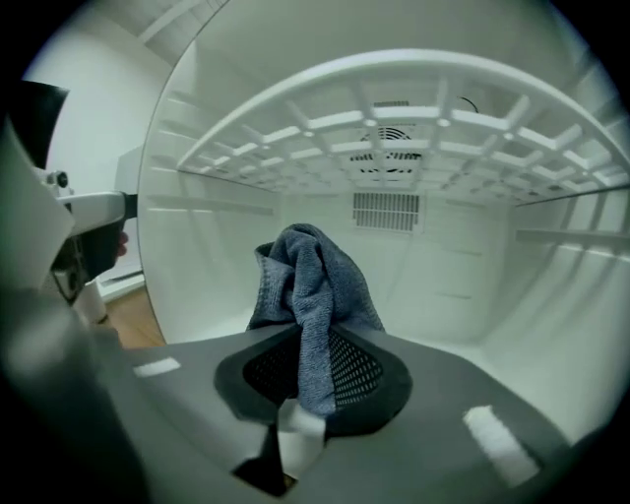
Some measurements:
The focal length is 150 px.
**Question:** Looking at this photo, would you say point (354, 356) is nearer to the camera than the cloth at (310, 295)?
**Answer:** Yep

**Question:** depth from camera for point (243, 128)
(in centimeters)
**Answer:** 6.7

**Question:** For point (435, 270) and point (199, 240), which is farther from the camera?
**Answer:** point (435, 270)

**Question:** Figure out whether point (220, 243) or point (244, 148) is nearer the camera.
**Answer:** point (244, 148)

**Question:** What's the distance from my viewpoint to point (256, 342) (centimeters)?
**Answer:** 6.9

